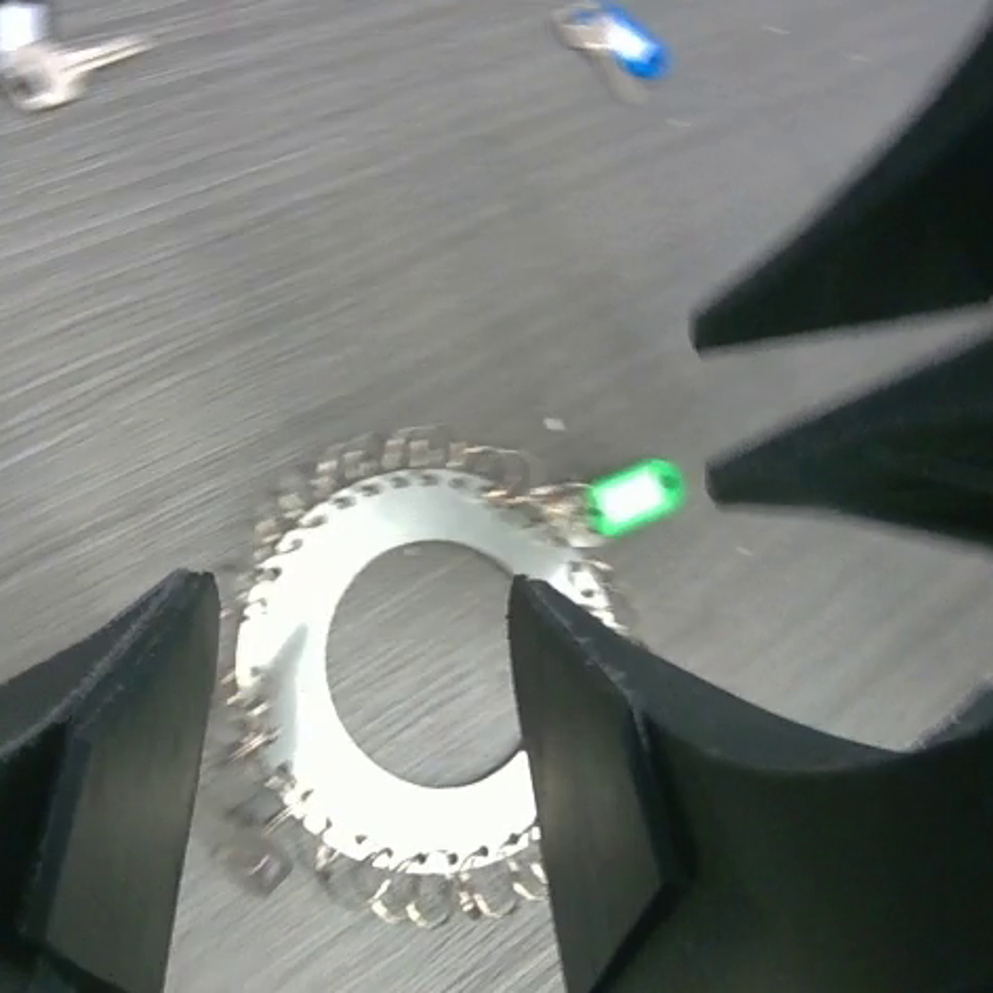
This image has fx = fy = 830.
Width across the green key at (642, 493), please. Measure in centimetres. Digits only.
2.3
Depth to the green key at (642, 493), please. Measure in centimetres. Digits only.
32.6
